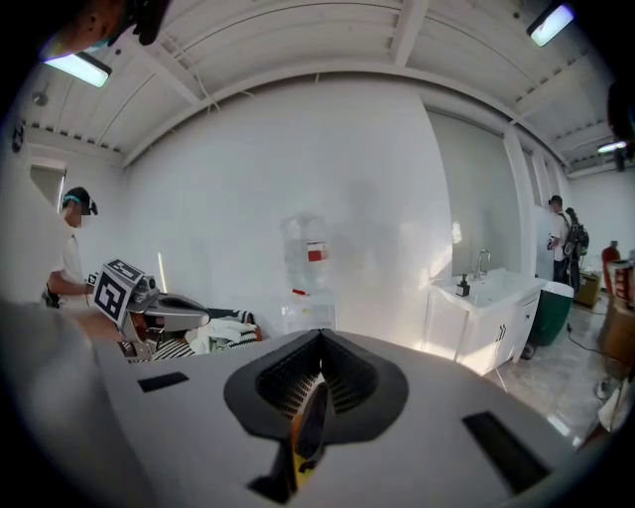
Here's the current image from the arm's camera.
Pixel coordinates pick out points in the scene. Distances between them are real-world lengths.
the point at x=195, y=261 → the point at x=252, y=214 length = 71.1 cm.
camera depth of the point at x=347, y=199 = 99.5 cm.
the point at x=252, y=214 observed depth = 104.4 cm.
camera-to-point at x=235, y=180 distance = 102.9 cm.
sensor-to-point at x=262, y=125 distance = 97.7 cm.
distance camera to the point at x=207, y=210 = 106.7 cm.
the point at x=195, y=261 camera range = 111.6 cm.
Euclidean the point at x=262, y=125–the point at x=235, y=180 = 52.5 cm.
